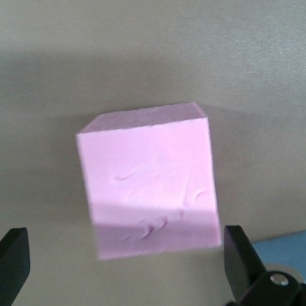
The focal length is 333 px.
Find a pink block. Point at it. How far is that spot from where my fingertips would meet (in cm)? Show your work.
Where the fingertips would meet: at (126, 232), depth ~ 16.4 cm
Pink block: at (148, 179), depth ~ 15.4 cm
Forward = object depth - fingertip depth = 15.4 - 16.4 = -1.0 cm
Right of the fingertips ~ 1.1 cm
Down from the fingertips ~ -2.8 cm
Straight-line distance = sqrt(forward**2 + right**2 + down**2) = sqrt((-1.0)**2 + 1.1**2 + (-2.8)**2) = 3.2 cm
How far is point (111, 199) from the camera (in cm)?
15.6
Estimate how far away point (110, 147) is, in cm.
15.2
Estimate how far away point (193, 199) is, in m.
0.155
